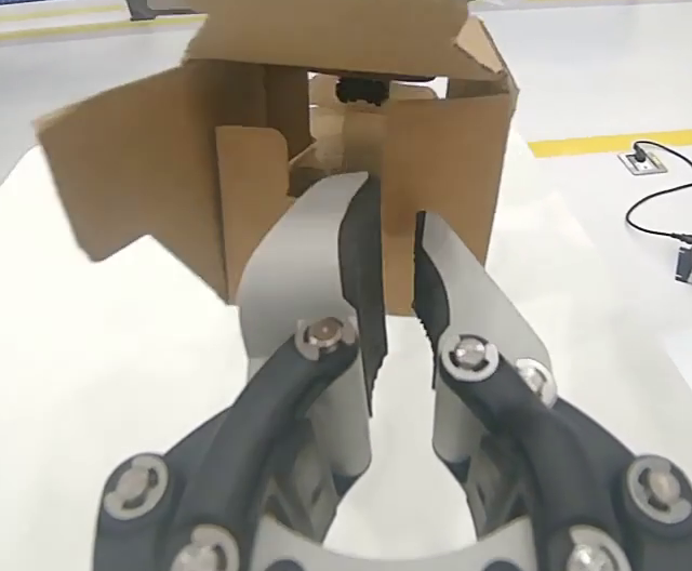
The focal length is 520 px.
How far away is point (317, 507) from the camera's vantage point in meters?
0.091

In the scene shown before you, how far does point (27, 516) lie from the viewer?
1.084 feet

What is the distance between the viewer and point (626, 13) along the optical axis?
251.1 cm

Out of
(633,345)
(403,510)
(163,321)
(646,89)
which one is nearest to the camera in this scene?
(403,510)

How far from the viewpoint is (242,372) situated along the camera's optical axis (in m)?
0.394

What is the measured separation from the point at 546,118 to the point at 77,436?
1.848m

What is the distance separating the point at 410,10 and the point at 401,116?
0.120 ft

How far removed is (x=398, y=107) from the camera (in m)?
0.120

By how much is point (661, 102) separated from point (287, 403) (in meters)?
2.244

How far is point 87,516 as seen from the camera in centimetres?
32.9

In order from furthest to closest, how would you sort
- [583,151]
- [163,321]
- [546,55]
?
[546,55]
[583,151]
[163,321]

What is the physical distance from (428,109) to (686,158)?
6.015 ft

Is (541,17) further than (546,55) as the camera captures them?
Yes

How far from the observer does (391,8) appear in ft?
0.281

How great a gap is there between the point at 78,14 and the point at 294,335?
3.516 metres

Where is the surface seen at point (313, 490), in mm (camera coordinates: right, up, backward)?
(-5, -33, -89)

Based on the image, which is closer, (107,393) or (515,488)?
(515,488)

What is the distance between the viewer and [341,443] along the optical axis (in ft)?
0.303

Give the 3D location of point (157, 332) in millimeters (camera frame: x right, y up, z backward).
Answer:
(-146, -36, -425)

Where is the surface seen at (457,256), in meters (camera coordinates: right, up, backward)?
(0.023, 0.006, -0.106)

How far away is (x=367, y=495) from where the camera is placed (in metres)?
0.326

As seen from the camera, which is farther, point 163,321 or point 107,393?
point 163,321

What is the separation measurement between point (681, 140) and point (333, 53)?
6.485ft
